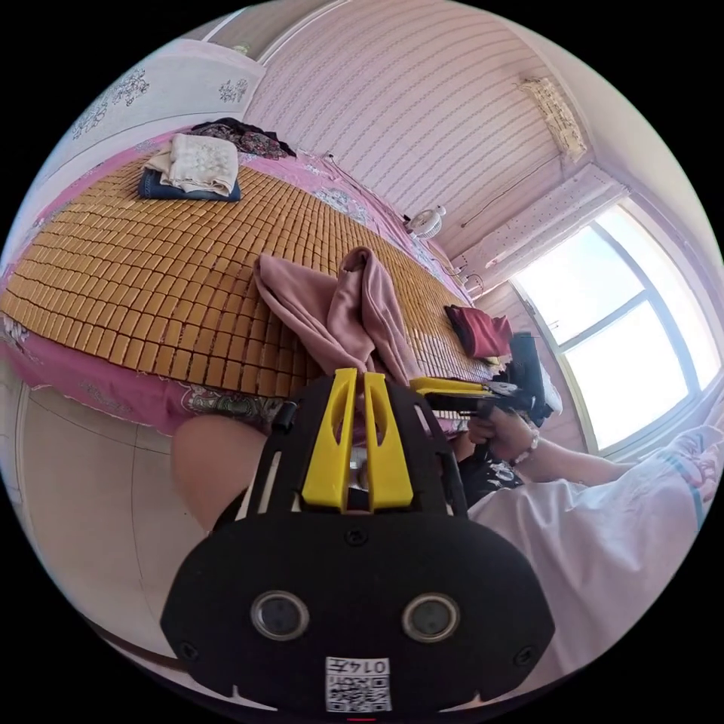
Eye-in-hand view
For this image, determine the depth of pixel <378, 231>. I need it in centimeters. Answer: 87.4 cm
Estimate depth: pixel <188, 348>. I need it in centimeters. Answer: 20.8 cm
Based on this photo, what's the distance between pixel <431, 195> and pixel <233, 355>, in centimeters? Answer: 214.5 cm
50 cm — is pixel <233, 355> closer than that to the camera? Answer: yep
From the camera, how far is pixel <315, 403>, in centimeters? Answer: 9.3 cm
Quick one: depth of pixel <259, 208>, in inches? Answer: 16.1 in
